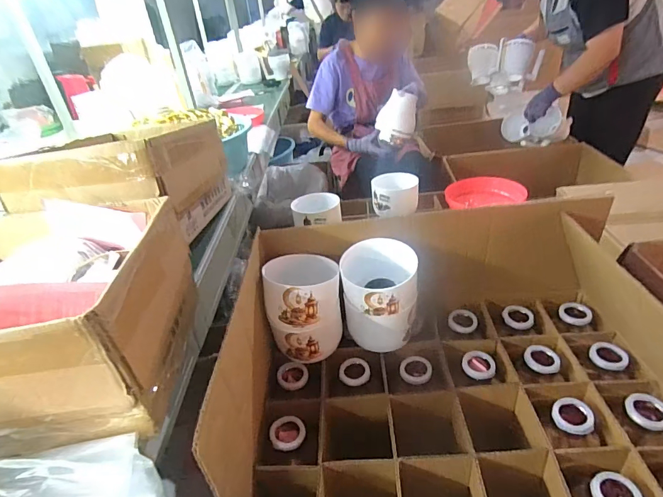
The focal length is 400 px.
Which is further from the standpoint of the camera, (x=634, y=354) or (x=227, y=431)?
(x=634, y=354)

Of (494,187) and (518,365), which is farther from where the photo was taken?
(494,187)

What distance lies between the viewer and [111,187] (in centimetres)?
66.3

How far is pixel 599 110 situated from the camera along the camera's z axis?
1.72 meters

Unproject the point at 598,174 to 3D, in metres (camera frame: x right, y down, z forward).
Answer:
(1.038, -0.287, 1.569)

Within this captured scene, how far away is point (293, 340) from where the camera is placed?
2.254ft

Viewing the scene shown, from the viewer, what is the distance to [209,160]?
91.1 centimetres

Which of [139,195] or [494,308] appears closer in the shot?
[139,195]

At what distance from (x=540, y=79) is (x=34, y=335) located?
6.546 feet

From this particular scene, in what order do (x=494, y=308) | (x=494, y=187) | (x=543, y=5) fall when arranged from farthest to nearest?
(x=543, y=5) > (x=494, y=187) > (x=494, y=308)

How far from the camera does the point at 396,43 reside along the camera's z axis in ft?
4.84

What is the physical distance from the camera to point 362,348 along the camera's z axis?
2.446 ft

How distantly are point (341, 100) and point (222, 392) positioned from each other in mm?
1264

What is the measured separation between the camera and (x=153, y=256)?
0.53 meters

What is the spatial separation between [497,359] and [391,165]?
2.938 feet

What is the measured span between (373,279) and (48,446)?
0.53 meters

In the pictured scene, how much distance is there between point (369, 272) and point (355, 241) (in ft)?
0.21

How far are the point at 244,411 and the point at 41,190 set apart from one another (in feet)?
1.59

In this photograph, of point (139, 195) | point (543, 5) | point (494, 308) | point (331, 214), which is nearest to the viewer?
point (139, 195)

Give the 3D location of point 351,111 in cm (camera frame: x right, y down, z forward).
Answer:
(7.5, -51.6, 152.3)

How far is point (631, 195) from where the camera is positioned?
42.86 inches

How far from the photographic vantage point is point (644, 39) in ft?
4.91

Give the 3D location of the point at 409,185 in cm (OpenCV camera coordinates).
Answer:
(21.9, -17.7, 113.9)
